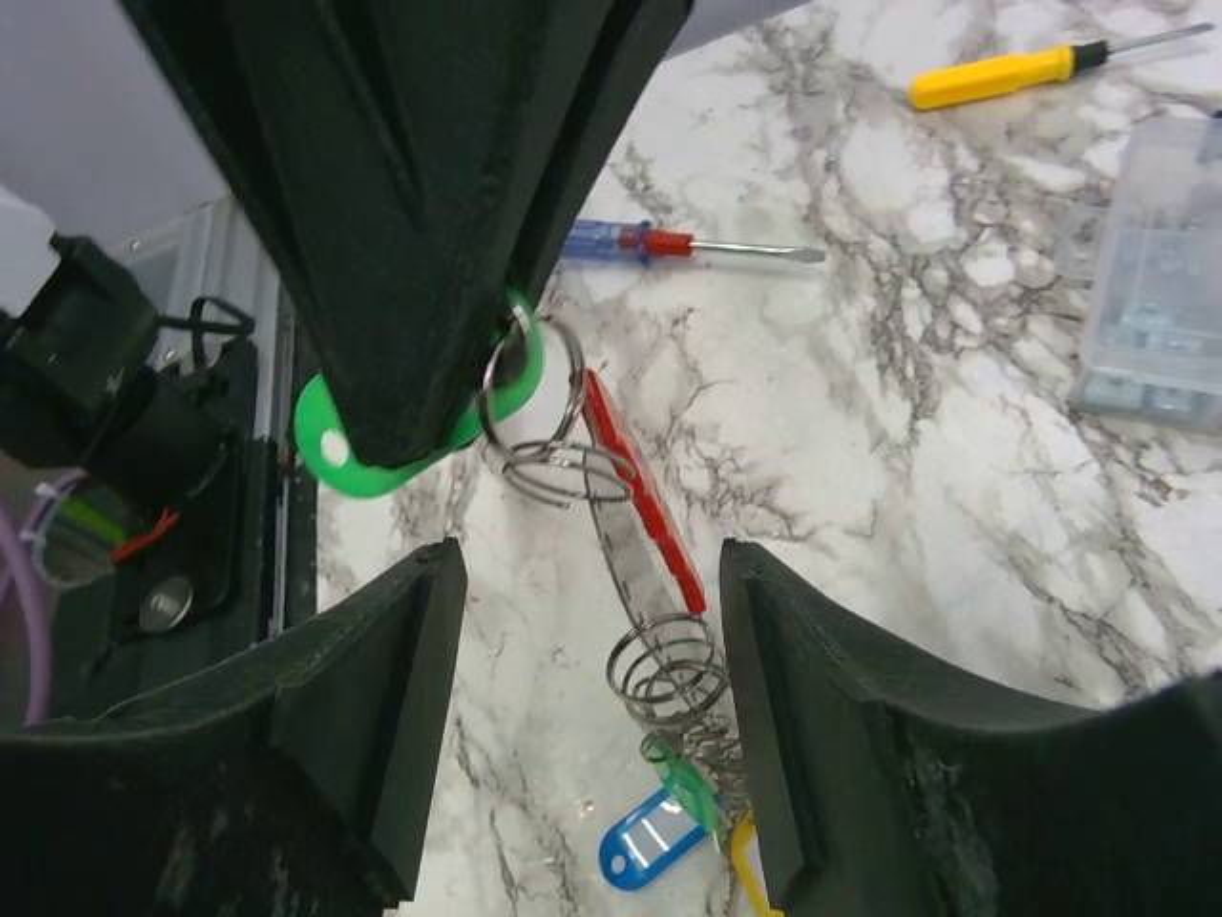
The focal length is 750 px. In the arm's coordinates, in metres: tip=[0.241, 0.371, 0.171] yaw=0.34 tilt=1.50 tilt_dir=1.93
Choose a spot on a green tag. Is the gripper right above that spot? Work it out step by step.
Green tag: at (319, 434)
Where the gripper would land: (587, 562)
Offset right in the image ≈ -0.032 m
Offset up in the image ≈ 0.004 m
Image right, in the arm's axes = (cos(yaw), sin(yaw)) = (cos(0.34), sin(0.34)) = (0.943, 0.333)
Image up, in the arm's axes = (-sin(yaw), cos(yaw)) = (-0.333, 0.943)
Move = offset right × image right + offset up × image up = -0.032 × (0.943, 0.333) + 0.004 × (-0.333, 0.943) = (-0.032, -0.007) m
Target = tip + move = (0.241, 0.371) + (-0.032, -0.007) = (0.209, 0.364) m
Length of the move = √((-0.032)² + (-0.007)²) = 0.033 m
Lined up (within 0.02 m)? 0.033 ≥ 0.02, so no
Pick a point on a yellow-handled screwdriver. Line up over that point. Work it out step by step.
Yellow-handled screwdriver: at (1003, 75)
Where the gripper would land: (587, 562)
Offset right in the image ≈ 0.196 m
Offset up in the image ≈ 0.343 m
Image right, in the arm's axes = (cos(yaw), sin(yaw)) = (cos(0.34), sin(0.34)) = (0.943, 0.333)
Image up, in the arm's axes = (-sin(yaw), cos(yaw)) = (-0.333, 0.943)
Move = offset right × image right + offset up × image up = 0.196 × (0.943, 0.333) + 0.343 × (-0.333, 0.943) = (0.071, 0.389) m
Target = tip + move = (0.241, 0.371) + (0.071, 0.389) = (0.312, 0.760) m
Length of the move = √(0.071² + 0.389²) = 0.395 m
Lined up already (within 0.02 m)? 0.395 ≥ 0.02, so no
